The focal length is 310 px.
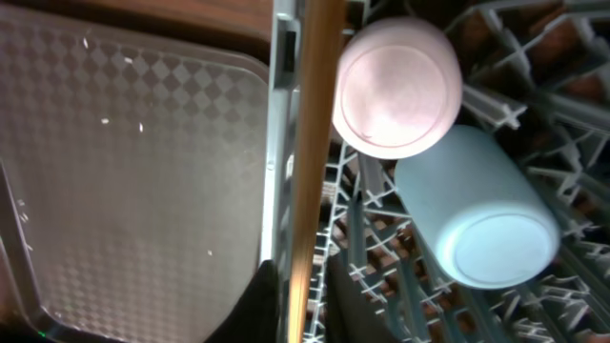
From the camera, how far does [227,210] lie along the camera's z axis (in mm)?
294

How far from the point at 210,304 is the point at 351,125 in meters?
0.304

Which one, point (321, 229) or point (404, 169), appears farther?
point (321, 229)

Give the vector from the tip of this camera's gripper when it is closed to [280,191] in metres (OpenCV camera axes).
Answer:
(-0.011, -0.023, 0.074)

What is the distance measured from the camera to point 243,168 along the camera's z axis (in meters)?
0.272

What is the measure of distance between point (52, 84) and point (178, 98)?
0.379 ft

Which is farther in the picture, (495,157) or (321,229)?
(321,229)

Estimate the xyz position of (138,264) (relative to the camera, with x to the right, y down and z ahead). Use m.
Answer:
(-0.183, 0.106, 0.344)

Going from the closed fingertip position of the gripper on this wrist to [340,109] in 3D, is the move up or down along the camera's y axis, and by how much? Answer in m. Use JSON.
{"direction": "up", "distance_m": 0.063}

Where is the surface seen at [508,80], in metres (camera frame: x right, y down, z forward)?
(0.140, -0.061, 0.208)

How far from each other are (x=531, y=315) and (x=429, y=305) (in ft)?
0.289

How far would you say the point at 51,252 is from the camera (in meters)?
0.357

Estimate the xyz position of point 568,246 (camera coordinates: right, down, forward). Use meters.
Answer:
(0.200, 0.058, 0.230)

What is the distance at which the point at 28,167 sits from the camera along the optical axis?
30.8cm

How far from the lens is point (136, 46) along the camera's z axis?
0.240 meters

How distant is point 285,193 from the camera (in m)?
0.174

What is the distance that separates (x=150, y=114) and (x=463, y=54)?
0.248 m

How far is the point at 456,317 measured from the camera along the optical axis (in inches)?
11.45

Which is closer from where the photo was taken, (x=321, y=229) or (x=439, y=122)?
(x=439, y=122)

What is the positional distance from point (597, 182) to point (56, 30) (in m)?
0.417

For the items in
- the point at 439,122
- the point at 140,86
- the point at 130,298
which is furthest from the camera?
the point at 130,298

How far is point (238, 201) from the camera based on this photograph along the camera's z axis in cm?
28.8

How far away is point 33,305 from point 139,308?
14.9 centimetres

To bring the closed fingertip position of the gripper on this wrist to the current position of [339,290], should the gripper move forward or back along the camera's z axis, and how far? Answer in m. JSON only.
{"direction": "back", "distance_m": 0.018}

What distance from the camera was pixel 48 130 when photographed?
286 millimetres

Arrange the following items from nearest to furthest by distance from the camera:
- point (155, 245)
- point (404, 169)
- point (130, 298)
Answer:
point (404, 169), point (155, 245), point (130, 298)

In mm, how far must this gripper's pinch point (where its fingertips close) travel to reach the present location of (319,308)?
244
